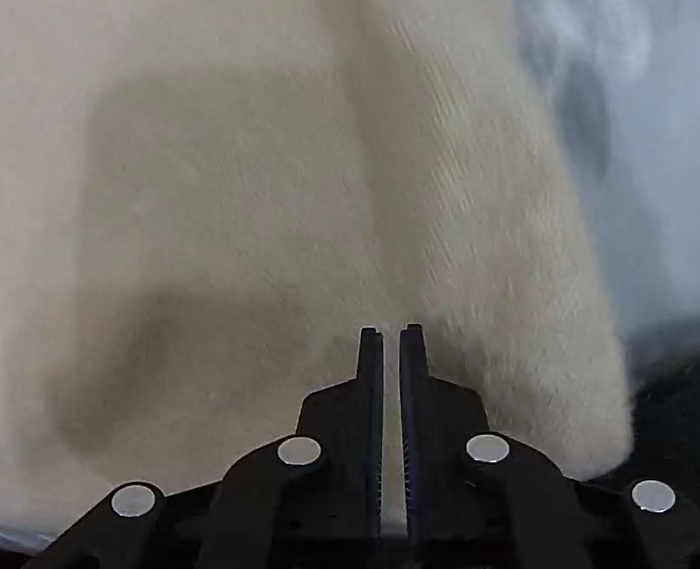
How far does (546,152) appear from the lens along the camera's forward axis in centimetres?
12.8

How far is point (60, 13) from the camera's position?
6.56 inches

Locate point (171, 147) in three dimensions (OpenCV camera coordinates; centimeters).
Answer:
(-5.8, -4.3, 16.3)

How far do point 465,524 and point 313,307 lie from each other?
94 mm

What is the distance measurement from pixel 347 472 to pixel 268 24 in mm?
137

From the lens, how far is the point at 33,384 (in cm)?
16.7

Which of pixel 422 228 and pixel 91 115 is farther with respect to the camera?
pixel 91 115

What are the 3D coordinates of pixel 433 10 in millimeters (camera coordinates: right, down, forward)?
(23, -76, 134)

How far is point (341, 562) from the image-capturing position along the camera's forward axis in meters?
0.068

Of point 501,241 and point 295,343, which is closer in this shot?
point 501,241

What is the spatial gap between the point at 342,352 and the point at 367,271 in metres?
0.024

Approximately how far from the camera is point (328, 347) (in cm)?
15.3

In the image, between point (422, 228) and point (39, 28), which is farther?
point (39, 28)

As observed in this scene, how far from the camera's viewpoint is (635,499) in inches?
2.52

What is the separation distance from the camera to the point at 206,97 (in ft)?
0.526

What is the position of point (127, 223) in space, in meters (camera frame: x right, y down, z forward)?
(-0.073, -0.018, 0.165)

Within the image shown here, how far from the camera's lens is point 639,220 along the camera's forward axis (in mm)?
146

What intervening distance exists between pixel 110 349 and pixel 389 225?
10.0 cm

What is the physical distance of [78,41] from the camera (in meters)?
0.166

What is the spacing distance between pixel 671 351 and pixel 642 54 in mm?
99

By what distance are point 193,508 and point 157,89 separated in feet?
0.452
